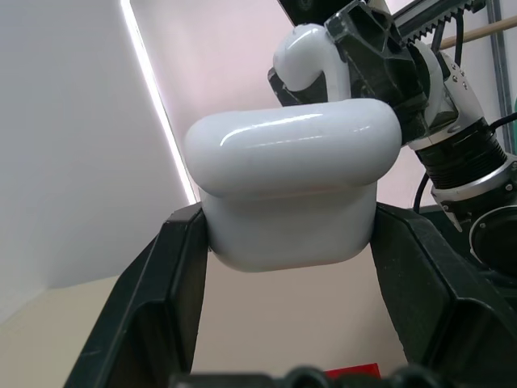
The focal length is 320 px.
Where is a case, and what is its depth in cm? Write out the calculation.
Position in the image: (294, 185)
Edge pixels: (201, 196), (381, 177)
Size in the image = sqrt((381 - 201)^2 + (196 - 177)^2) = 181 px
True size ≈ 4.5 cm
Distance = focal length * true size / size in the image = 320 * 4.5 / 181 = 8.0 cm
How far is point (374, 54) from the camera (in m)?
0.091
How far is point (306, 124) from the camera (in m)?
0.071
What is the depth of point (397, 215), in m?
0.080
